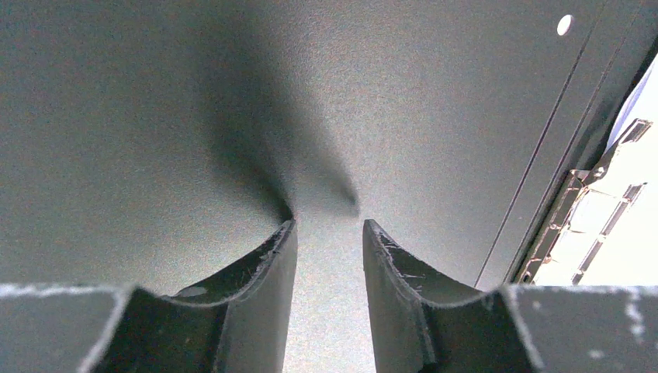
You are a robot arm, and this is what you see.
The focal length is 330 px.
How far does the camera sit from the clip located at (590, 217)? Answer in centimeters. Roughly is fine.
18 centimeters
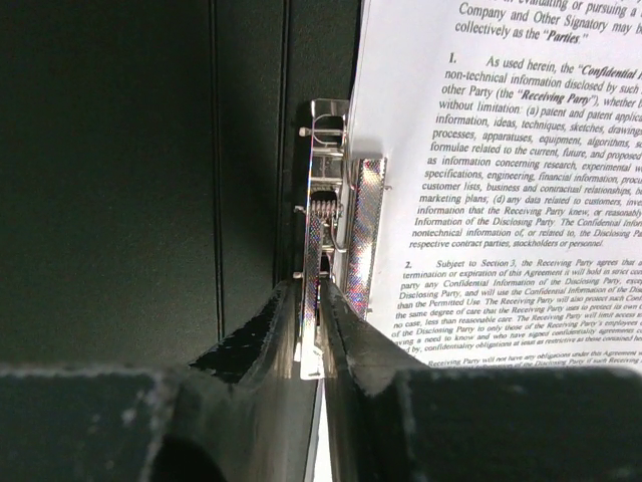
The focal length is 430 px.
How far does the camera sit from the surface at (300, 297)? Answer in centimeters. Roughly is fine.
15 centimeters
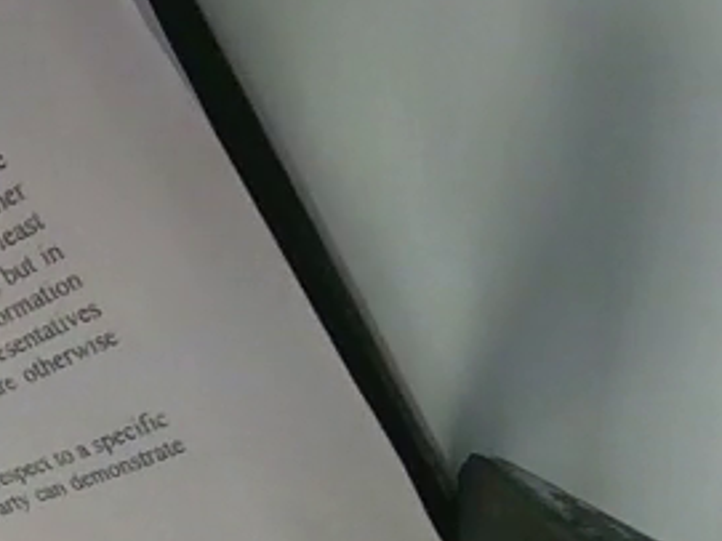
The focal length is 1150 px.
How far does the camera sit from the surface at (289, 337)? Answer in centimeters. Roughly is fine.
14 centimeters
